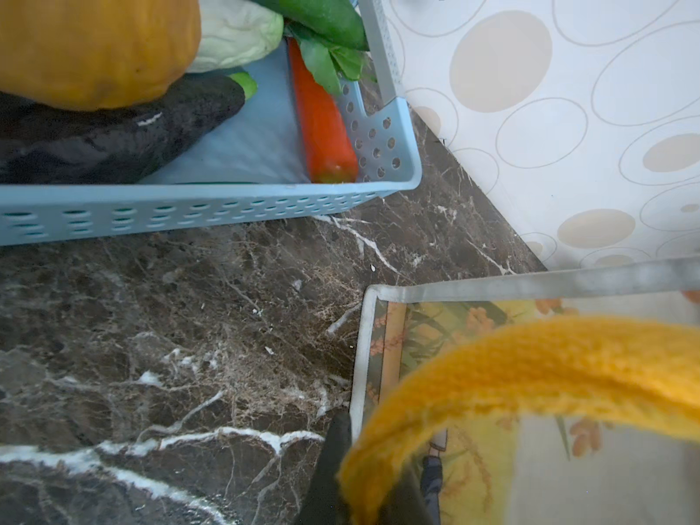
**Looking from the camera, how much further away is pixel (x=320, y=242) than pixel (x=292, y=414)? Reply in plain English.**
Roughly 4 centimetres.

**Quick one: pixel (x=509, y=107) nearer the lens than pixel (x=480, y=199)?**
Yep

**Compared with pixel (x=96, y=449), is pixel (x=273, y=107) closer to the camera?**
Nope

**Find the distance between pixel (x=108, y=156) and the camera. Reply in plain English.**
About 13 centimetres.

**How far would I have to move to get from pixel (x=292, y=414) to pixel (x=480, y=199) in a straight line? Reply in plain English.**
It comes to 39 centimetres.

